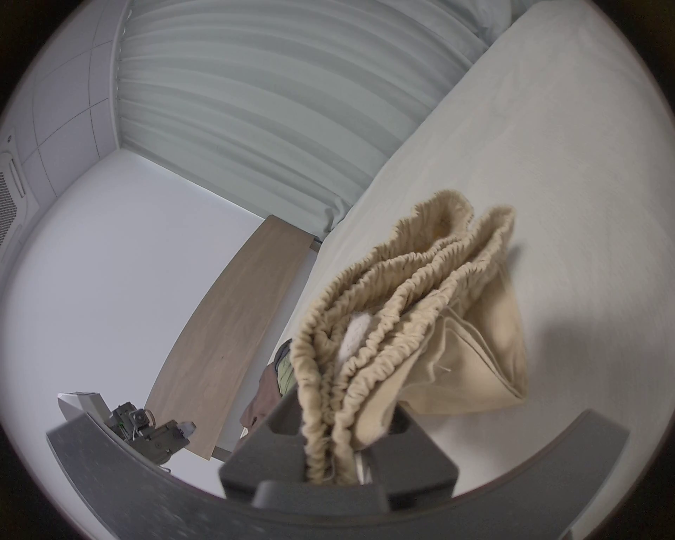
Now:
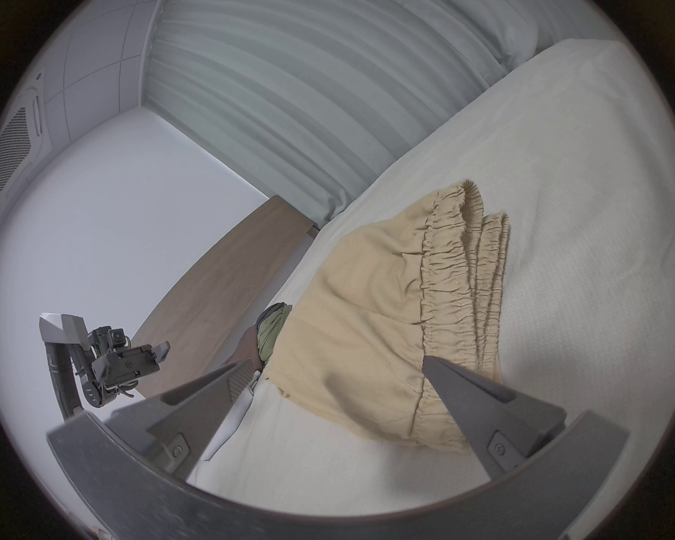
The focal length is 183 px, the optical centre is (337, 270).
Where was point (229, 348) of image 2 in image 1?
[250, 382]
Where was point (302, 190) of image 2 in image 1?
[296, 205]
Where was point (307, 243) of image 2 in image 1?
[311, 259]
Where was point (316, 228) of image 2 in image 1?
[318, 241]
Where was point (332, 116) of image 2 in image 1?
[313, 124]
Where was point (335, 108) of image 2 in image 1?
[315, 115]
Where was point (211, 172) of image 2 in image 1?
[201, 203]
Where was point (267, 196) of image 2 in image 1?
[262, 217]
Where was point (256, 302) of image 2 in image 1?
[271, 329]
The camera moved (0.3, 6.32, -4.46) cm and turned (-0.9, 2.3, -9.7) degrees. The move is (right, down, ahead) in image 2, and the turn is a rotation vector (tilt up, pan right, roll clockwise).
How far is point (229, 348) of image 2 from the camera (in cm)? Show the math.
In image 1: (250, 382)
Lens distortion: too large to triangulate
Depth ≈ 79.7 cm
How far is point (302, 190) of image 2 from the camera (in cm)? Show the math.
In image 1: (296, 205)
Lens distortion: small
Corrected for the turn = (296, 205) rotated by (0.9, -2.3, 9.7) degrees = (300, 194)
Disparity in y = 194 - 190 = 4 px, too small to triangulate
Depth ≈ 121.1 cm
